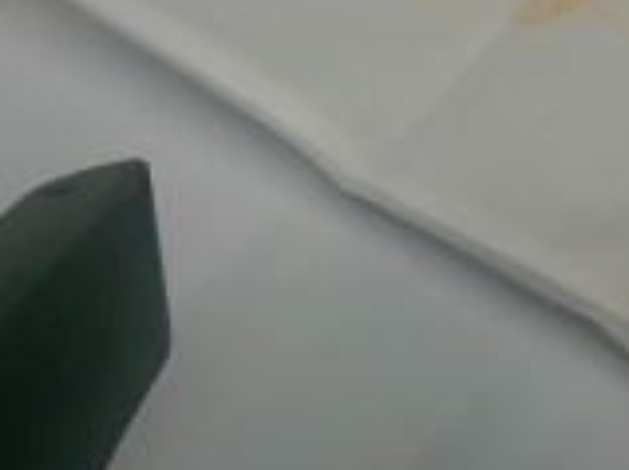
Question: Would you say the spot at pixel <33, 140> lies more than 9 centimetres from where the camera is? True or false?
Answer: True.

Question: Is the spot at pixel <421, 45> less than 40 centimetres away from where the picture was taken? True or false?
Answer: True.

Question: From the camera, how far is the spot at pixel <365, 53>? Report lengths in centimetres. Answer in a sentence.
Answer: The spot at pixel <365, 53> appears at a camera distance of 18.4 centimetres.

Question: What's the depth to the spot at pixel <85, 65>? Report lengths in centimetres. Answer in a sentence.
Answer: Judging by eye, the spot at pixel <85, 65> is 20.5 centimetres from the camera.

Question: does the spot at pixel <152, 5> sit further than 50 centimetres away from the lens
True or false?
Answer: False.

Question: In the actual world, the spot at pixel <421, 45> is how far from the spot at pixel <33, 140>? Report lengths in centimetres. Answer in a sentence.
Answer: The vector from the spot at pixel <421, 45> to the spot at pixel <33, 140> has a length of 8.4 centimetres.

